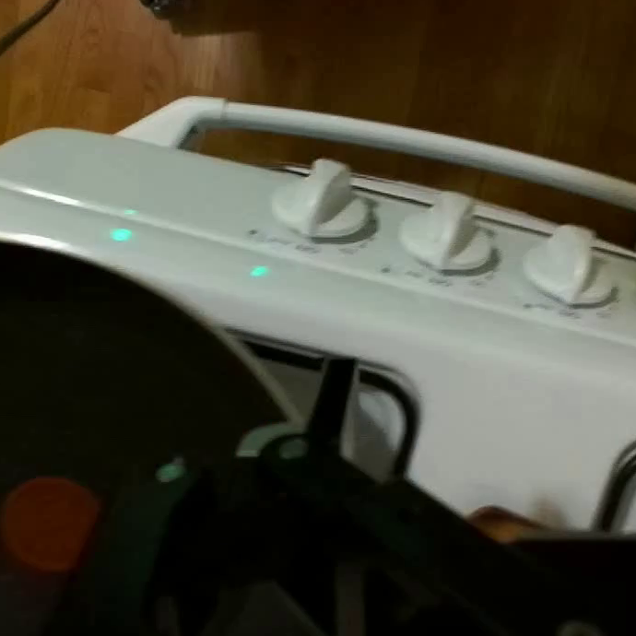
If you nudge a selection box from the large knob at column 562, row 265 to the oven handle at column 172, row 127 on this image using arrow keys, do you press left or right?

Left.

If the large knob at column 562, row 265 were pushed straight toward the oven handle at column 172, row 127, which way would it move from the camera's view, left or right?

Left.

